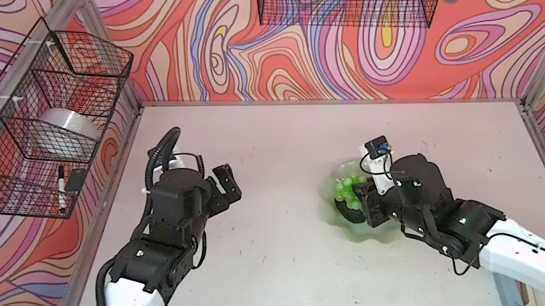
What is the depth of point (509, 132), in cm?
118.2
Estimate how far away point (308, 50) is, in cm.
115.1
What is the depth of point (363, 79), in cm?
123.2
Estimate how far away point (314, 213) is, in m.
0.991
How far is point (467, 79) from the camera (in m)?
1.241
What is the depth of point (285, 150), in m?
1.140
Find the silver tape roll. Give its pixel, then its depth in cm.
(80, 129), 74.7 cm
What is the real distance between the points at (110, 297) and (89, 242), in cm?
59.5
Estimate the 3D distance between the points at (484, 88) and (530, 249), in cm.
84.9
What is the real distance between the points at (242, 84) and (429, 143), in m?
0.568
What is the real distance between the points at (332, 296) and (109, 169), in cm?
70.3
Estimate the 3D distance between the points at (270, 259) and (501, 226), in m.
0.528
